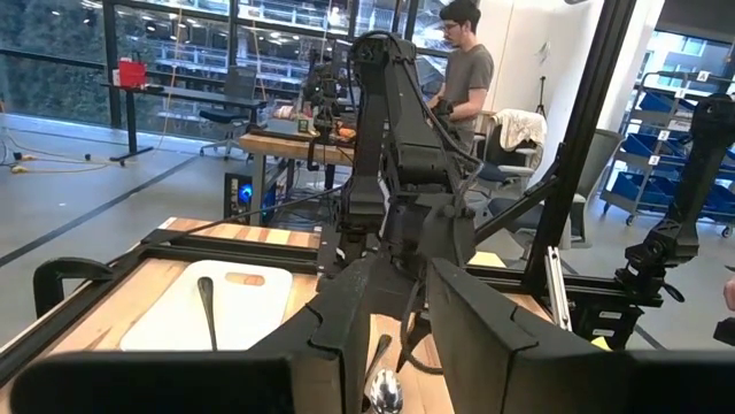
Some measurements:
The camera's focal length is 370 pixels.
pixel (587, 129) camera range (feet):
2
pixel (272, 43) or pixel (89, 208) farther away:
pixel (272, 43)
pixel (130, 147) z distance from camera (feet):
13
